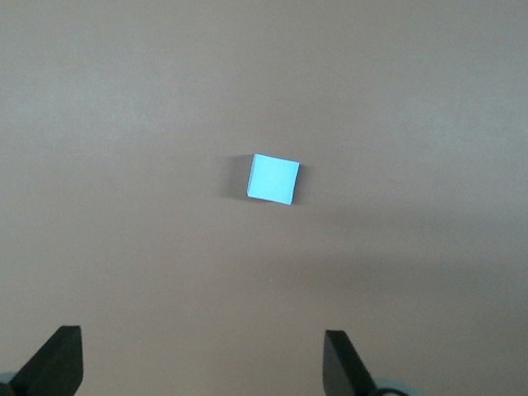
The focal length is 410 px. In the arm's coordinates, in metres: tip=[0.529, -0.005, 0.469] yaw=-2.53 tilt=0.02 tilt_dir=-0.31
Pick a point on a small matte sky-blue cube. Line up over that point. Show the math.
Small matte sky-blue cube: at (274, 174)
Spot straight below the gripper: (227, 216)
Offset right in the picture ≈ 0.067 m
Offset up in the picture ≈ 0.064 m
Picture right, in the arm's axes = (cos(yaw), sin(yaw)) = (cos(-2.53), sin(-2.53)) = (-0.819, -0.574)
Picture up, in the arm's axes = (-sin(yaw), cos(yaw)) = (0.574, -0.819)
Move = offset right × picture right + offset up × picture up = 0.067 × (-0.819, -0.574) + 0.064 × (0.574, -0.819) = (-0.018, -0.091) m
Target = tip + move = (0.529, -0.005) + (-0.018, -0.091) = (0.511, -0.096) m
Distance to move = √((-0.018)² + (-0.091)²) = 0.093 m
Already lined up (within 0.02 m)? 0.093 ≥ 0.02, so no
